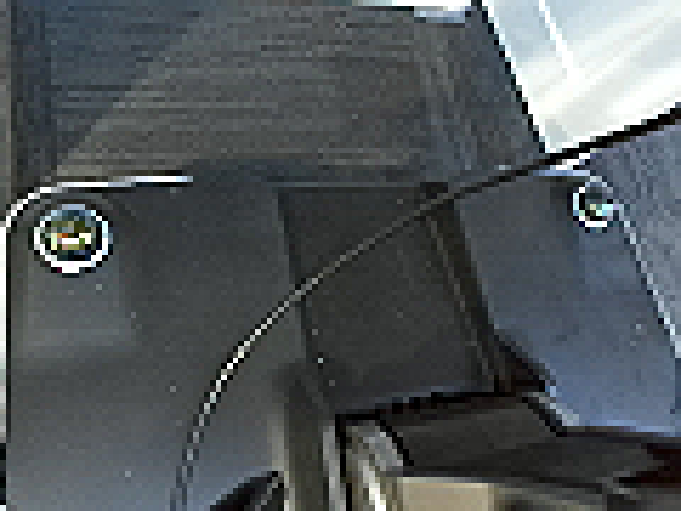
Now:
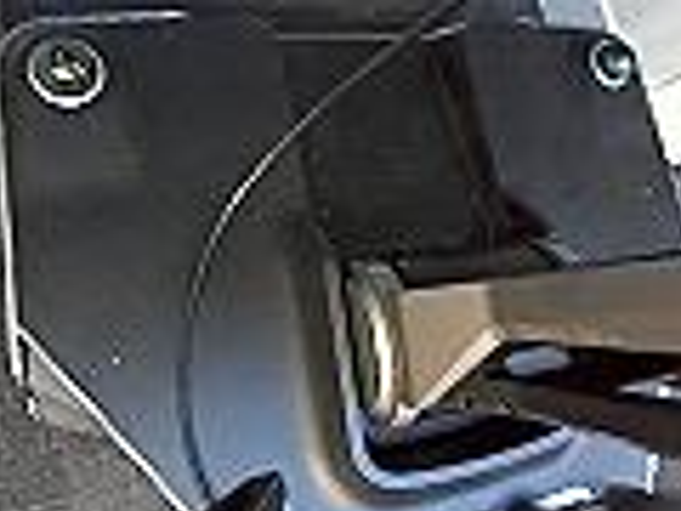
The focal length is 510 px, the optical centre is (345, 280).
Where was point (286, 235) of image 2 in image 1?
[283, 393]
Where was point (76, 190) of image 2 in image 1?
[73, 354]
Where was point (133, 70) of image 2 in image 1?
[137, 234]
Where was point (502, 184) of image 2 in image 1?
[496, 330]
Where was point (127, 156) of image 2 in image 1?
[127, 317]
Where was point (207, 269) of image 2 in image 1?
[201, 436]
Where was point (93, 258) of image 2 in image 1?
[85, 426]
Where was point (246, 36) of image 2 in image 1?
[248, 196]
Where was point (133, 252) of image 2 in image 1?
[126, 418]
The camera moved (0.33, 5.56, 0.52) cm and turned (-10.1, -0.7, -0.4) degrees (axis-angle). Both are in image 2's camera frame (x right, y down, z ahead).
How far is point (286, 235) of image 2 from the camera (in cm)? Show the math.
Match in image 1: (283, 393)
Lens distortion: small
Without the rotation = (283, 393) rotated by (10.1, 0.7, 0.4) degrees = (290, 301)
Shift in y = 301 − 235 = 66 px
Pixels from centre = 301 − 280 = 21 px
Depth = (focal length × move down − pixels from centre × move ahead) / shift = (510 × 5.56 − 21 × 0.52) / 66 = (2835.6 − 10.92) / 66 = 2824.68 / 66 = 42.8 cm
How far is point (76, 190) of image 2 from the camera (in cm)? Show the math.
Match in image 1: (73, 354)
Lens distortion: small
Without the rotation = (73, 354) rotated by (10.1, 0.7, 0.4) degrees = (83, 262)
Shift in y = 262 − 190 = 72 px
Pixels from centre = 262 − 280 = -18 px
Depth = (focal length × move down − pixels from centre × move ahead) / shift = (510 × 5.56 − (-18) × 0.52) / 72 = (2835.6 − (-9.36)) / 72 = 2844.96 / 72 = 39.5 cm
